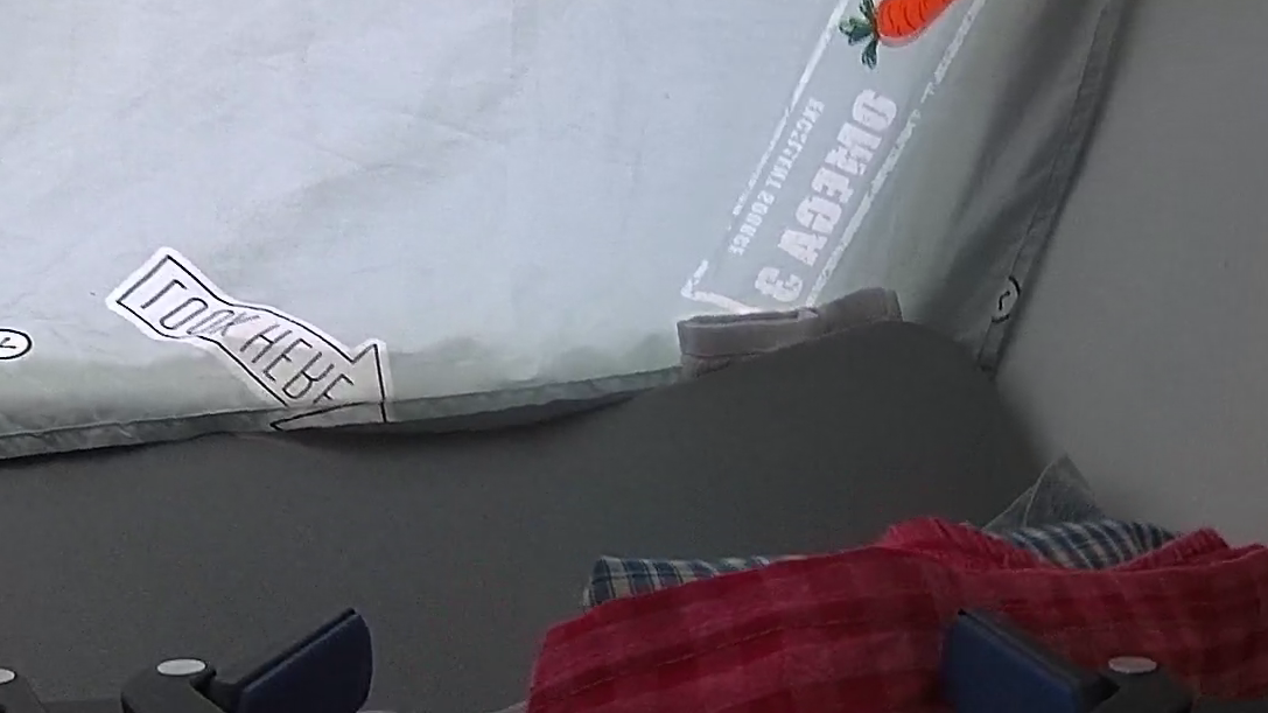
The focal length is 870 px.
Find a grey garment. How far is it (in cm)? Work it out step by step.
Pixel: (713, 342)
Endpoints: (680, 350), (894, 291)
Size in the image = √((894 - 680)² + (350 - 291)²) = 222 px
Physical size ≈ 12.1 cm
Depth = focal length × physical size / size in the image = 870 × 12.1 / 222 = 47.4 cm
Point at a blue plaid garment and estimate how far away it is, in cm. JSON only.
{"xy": [1095, 542], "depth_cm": 25.1}
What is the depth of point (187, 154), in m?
0.28
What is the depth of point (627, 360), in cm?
44.7
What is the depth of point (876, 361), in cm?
43.2
